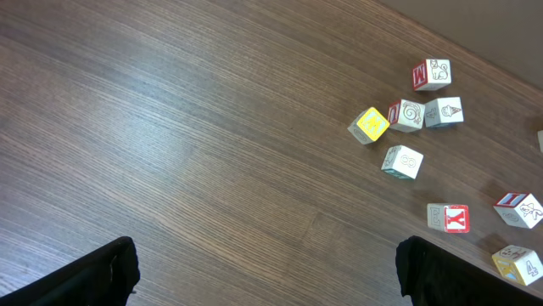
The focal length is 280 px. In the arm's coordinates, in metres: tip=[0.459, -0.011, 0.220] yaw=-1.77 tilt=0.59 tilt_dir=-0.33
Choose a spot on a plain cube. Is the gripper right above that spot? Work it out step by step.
Plain cube: at (405, 110)
Going straight down, the gripper lands at: (254, 207)
Offset right in the picture ≈ 0.174 m
Offset up in the picture ≈ 0.113 m
Picture right, in the arm's axes = (cos(yaw), sin(yaw)) = (cos(-1.77), sin(-1.77)) = (-0.198, -0.980)
Picture up, in the arm's axes = (-sin(yaw), cos(yaw)) = (0.980, -0.198)
Move = offset right * picture right + offset up * picture up = 0.174 * (-0.198, -0.980) + 0.113 * (0.980, -0.198) = (0.076, -0.193) m
Target = tip + move = (0.459, -0.011) + (0.076, -0.193) = (0.535, -0.204) m
Length of the move = sqrt(0.076^2 + (-0.193)^2) = 0.207 m
Lined up (within 0.02 m)? 0.207 >= 0.02, so no
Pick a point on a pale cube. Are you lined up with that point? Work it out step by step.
Pale cube: at (402, 162)
Going straight down, the gripper lands at: (254, 207)
Offset right in the picture ≈ 0.167 m
Offset up in the picture ≈ 0.052 m
Picture right, in the arm's axes = (cos(yaw), sin(yaw)) = (cos(-1.77), sin(-1.77)) = (-0.198, -0.980)
Picture up, in the arm's axes = (-sin(yaw), cos(yaw)) = (0.980, -0.198)
Move = offset right * picture right + offset up * picture up = 0.167 * (-0.198, -0.980) + 0.052 * (0.980, -0.198) = (0.018, -0.174) m
Target = tip + move = (0.459, -0.011) + (0.018, -0.174) = (0.477, -0.185) m
Length of the move = sqrt(0.018^2 + (-0.174)^2) = 0.175 m
Lined up (within 0.02 m)? 0.175 >= 0.02, so no
